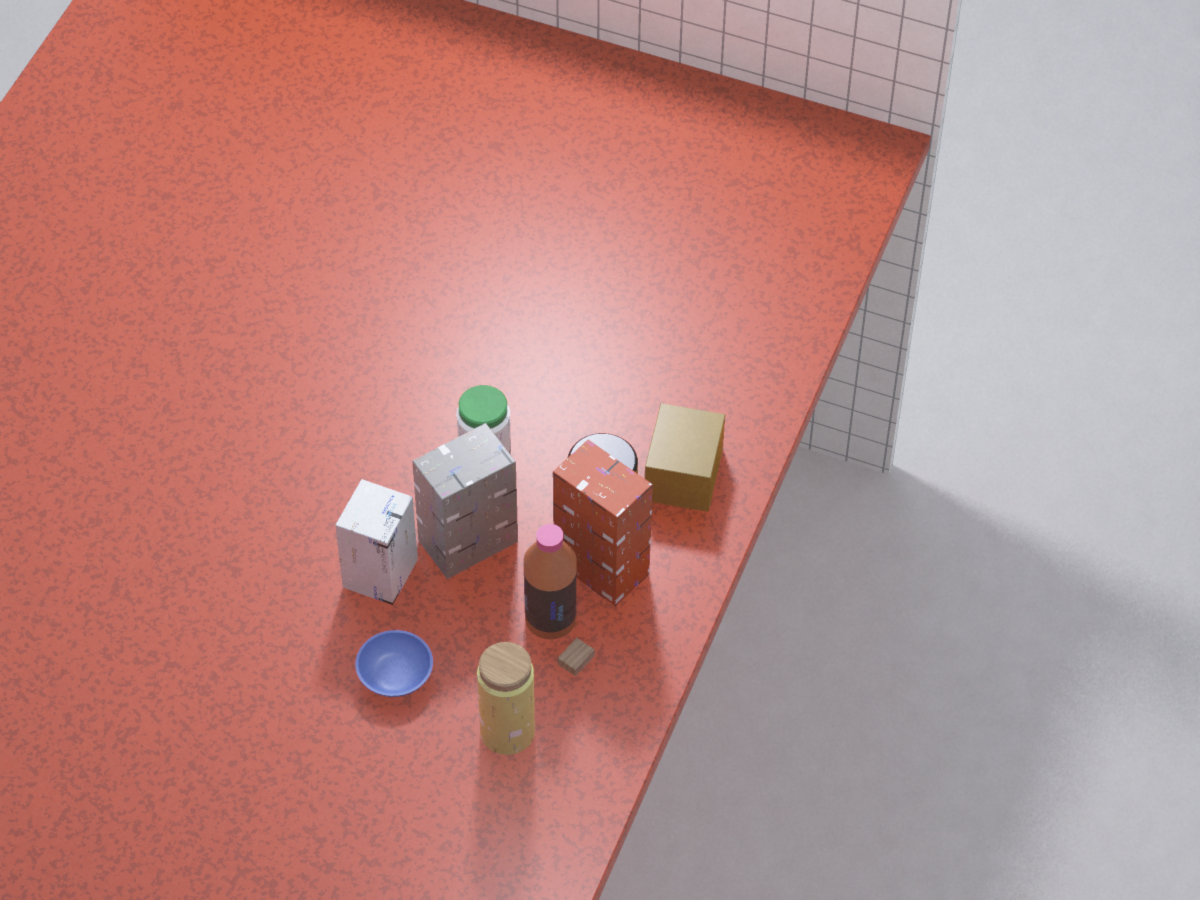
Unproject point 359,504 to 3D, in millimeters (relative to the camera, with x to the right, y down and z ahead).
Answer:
(-274, 62, 3313)

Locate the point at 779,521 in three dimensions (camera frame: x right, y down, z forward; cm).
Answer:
(27.1, 10.8, 438.4)

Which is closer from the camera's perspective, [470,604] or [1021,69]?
[470,604]

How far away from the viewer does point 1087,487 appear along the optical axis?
174.22 inches

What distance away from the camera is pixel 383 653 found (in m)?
3.34

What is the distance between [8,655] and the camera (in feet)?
10.96

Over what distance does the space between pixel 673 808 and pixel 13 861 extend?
46.28 inches

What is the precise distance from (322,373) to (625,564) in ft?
1.65

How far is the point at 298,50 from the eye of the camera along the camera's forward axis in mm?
3912

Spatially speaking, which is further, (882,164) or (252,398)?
(882,164)

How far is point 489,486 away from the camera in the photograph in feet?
10.87

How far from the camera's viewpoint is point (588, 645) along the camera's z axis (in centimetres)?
333.8

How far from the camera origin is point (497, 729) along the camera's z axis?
321.9cm

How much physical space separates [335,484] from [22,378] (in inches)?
16.71

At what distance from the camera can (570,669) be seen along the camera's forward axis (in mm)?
3325

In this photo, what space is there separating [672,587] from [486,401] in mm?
308

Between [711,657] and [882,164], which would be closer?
[882,164]
